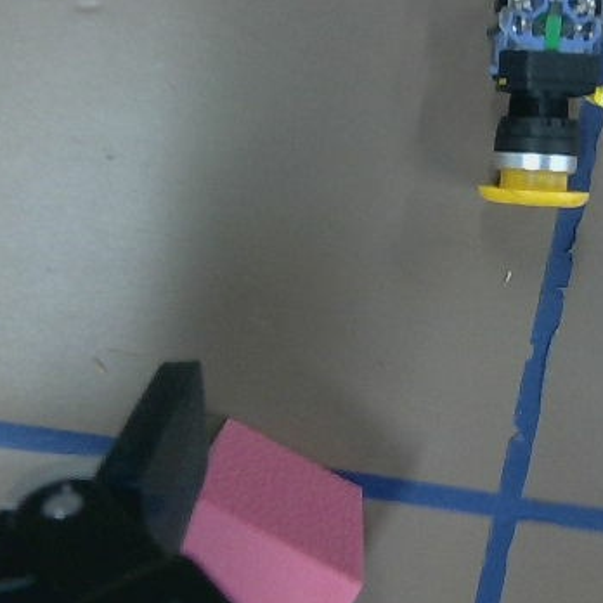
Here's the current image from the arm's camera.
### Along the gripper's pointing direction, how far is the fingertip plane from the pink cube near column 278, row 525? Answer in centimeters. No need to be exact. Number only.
8

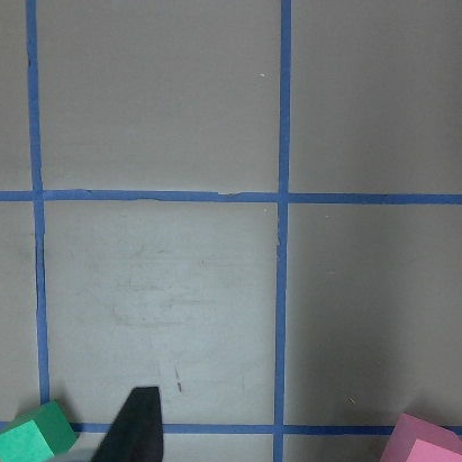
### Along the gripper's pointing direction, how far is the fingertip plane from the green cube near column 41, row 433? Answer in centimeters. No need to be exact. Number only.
29

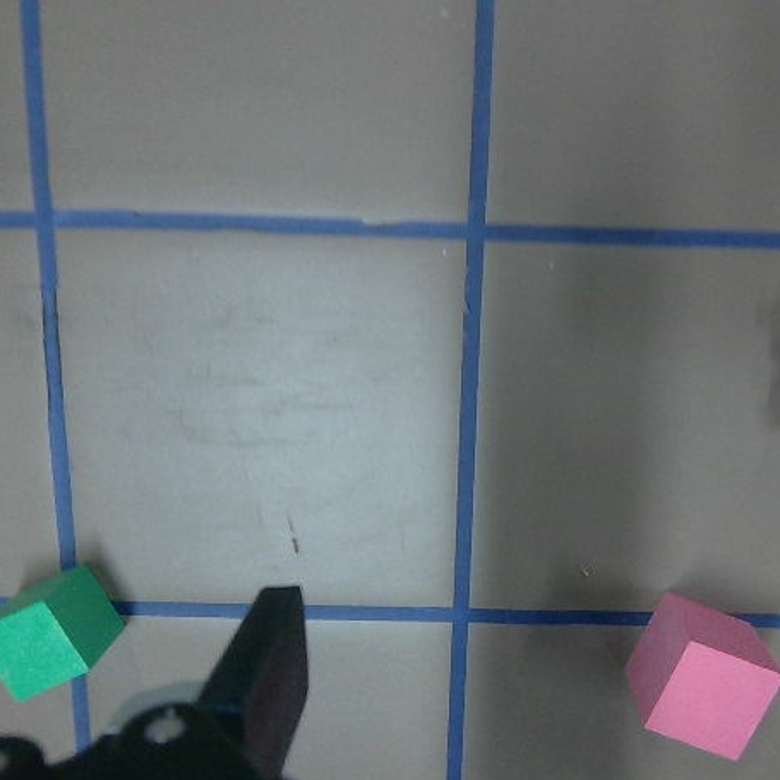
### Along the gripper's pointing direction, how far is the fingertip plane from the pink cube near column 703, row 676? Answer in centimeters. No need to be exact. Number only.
26

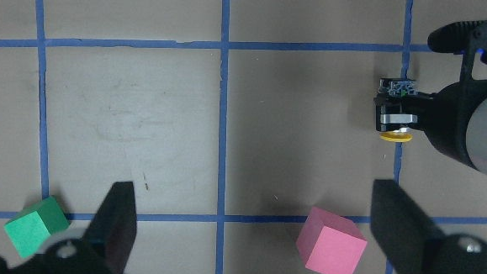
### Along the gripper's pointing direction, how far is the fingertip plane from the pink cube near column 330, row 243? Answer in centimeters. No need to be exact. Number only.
29

